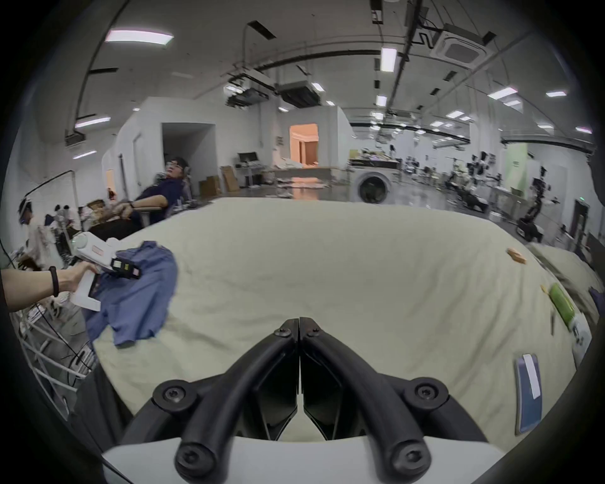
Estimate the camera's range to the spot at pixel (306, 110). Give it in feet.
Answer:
Around 19.1 ft
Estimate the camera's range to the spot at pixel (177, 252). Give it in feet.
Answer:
Around 1.6 ft
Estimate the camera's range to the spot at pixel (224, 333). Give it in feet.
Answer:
Around 0.8 ft
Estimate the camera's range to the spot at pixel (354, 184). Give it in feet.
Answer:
Around 6.7 ft
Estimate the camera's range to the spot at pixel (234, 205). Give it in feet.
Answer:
Around 3.3 ft
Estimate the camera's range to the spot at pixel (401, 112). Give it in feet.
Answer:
Around 19.1 ft
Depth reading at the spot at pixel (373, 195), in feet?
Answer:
Around 6.8 ft
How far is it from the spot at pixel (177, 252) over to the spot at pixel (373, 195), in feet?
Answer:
Around 6.9 ft
